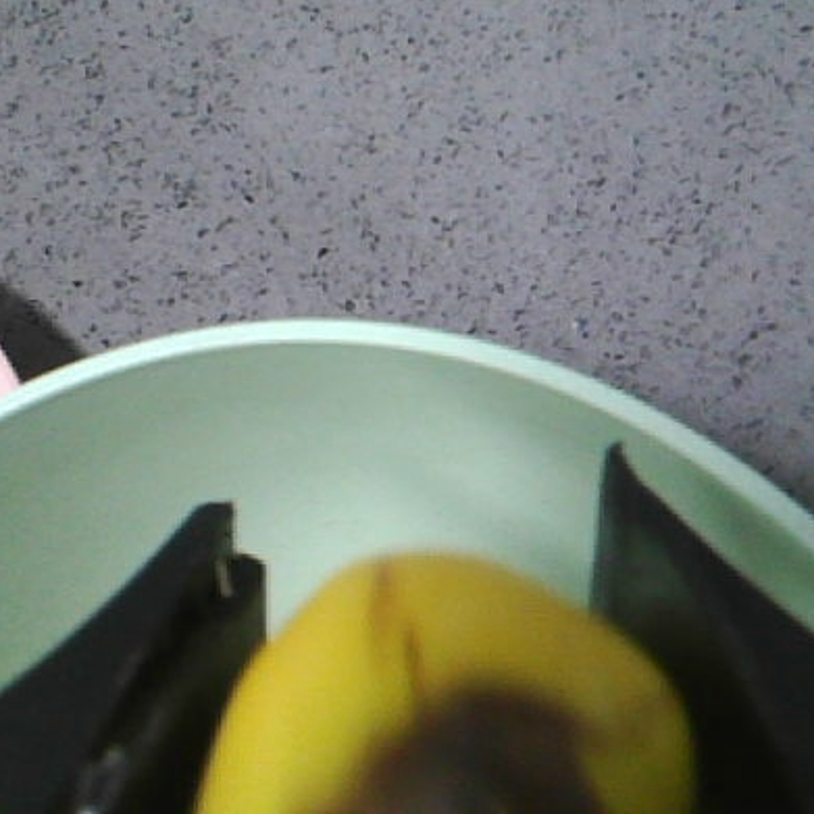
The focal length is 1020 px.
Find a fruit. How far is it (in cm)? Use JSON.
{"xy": [450, 692], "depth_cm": 7.7}
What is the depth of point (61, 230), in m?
0.274
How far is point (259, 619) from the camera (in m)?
0.117
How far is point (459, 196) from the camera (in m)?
0.258
